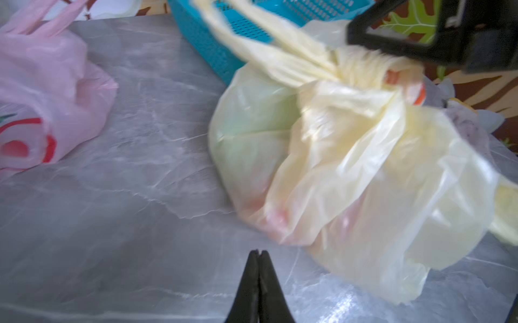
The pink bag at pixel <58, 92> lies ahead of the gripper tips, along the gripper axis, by 11.7 cm.
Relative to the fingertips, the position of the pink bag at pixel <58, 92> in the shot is higher.
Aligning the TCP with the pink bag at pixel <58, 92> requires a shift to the left.
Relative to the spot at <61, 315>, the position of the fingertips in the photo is higher.
